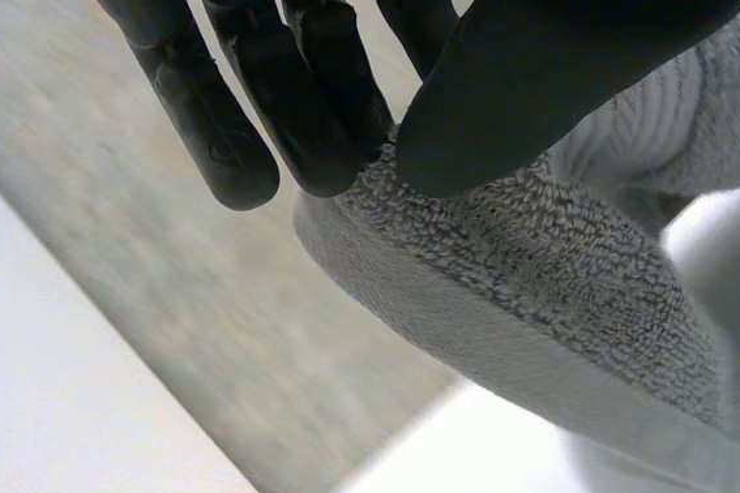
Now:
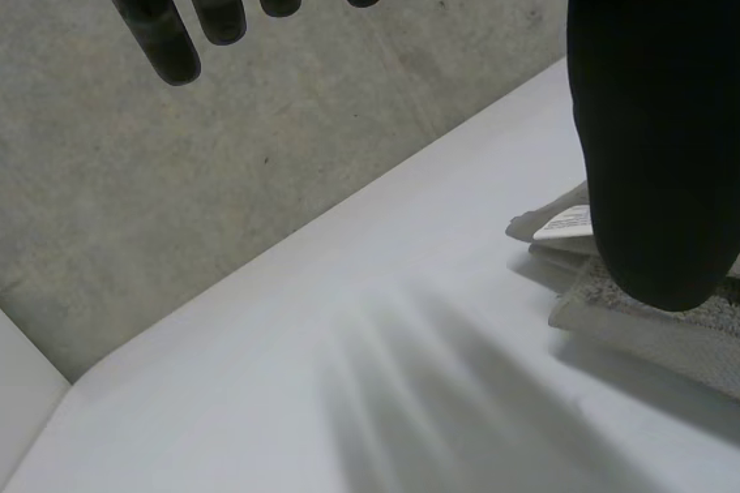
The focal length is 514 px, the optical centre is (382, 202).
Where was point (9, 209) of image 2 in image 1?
[224, 344]
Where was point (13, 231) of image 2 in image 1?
[229, 367]
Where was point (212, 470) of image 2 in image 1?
out of view
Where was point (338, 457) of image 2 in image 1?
out of view
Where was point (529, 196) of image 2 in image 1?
out of view
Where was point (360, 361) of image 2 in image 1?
out of view
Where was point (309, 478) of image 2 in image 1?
out of view
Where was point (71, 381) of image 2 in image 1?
out of view
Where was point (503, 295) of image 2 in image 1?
out of view
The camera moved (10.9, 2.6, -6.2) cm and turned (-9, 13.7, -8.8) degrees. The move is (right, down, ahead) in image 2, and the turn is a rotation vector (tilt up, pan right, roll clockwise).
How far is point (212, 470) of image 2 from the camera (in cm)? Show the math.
Same point in image 1: out of view, so can't triangulate
Estimated depth ≈ 30.1 cm
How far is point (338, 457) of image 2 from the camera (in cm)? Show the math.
Same point in image 1: out of view, so can't triangulate
Estimated depth ≈ 25.5 cm
